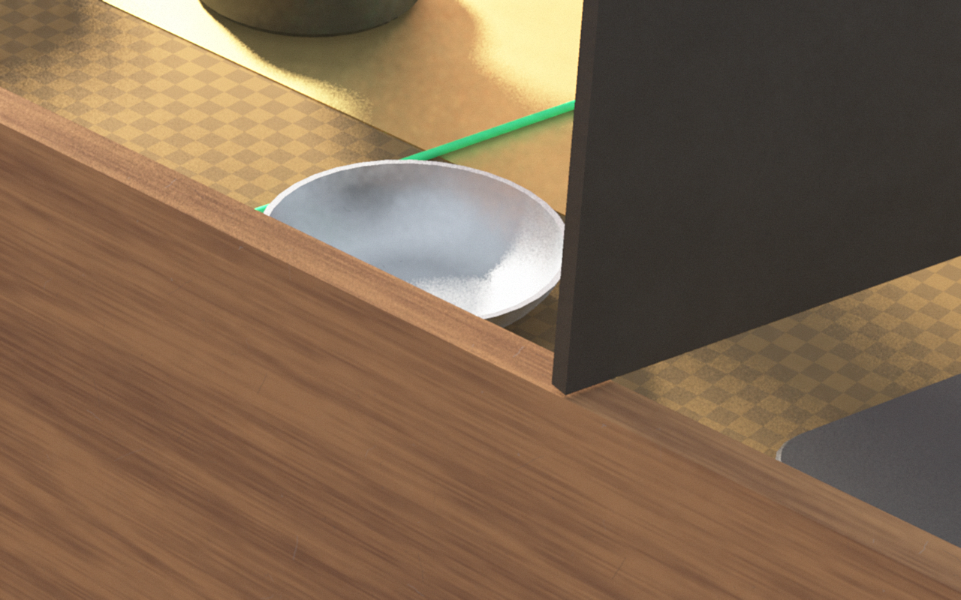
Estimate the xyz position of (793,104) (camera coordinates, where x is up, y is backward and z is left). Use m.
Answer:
(0.066, -1.057, -0.106)

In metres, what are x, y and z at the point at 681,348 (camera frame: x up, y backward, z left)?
(-0.017, -1.085, -0.070)

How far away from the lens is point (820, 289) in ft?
3.654

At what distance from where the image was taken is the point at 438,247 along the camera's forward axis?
140.9 cm

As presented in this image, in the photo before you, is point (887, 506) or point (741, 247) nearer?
point (741, 247)

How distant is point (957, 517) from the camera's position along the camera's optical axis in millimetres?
1250

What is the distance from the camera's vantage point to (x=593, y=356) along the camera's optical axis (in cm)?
106.0

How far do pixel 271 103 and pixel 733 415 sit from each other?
0.325m

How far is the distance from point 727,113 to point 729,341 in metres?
0.338

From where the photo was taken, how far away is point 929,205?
3.698ft

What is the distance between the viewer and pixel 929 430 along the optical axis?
1301mm

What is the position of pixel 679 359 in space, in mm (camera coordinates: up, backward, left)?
(-26, -1353, -86)

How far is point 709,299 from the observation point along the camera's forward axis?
108.1 cm

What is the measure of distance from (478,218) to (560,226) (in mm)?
49

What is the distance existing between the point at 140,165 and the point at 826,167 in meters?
0.265

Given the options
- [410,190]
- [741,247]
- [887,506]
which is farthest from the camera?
[410,190]

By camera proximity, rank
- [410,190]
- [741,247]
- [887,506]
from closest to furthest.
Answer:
1. [741,247]
2. [887,506]
3. [410,190]

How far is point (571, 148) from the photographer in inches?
40.00

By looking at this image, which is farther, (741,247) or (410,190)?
(410,190)

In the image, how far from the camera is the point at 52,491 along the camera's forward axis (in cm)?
127.6

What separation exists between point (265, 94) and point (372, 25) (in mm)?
84

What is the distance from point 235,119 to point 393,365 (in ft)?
1.379
